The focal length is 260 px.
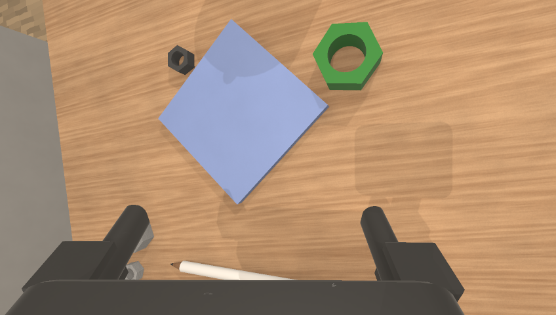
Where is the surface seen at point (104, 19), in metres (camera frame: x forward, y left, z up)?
(0.253, 0.169, 0.134)

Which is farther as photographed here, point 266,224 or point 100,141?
point 100,141

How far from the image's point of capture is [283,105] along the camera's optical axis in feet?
0.64

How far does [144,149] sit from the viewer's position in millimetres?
243

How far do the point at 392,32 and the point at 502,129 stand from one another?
0.09m

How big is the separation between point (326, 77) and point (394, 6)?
0.230 feet

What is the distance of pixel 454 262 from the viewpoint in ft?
0.57

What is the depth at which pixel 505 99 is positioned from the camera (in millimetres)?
162

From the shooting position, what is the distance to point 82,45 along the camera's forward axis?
262 millimetres

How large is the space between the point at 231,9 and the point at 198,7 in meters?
0.03

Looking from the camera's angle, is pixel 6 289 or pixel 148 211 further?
pixel 6 289

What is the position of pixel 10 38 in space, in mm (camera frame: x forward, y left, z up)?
(499, 510, 227)

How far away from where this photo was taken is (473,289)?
170mm

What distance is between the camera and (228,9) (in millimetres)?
215

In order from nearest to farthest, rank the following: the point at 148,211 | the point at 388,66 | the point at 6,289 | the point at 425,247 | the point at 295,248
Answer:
the point at 425,247
the point at 388,66
the point at 295,248
the point at 148,211
the point at 6,289

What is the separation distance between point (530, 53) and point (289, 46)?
0.497 feet

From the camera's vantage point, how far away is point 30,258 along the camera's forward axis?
18.99 inches
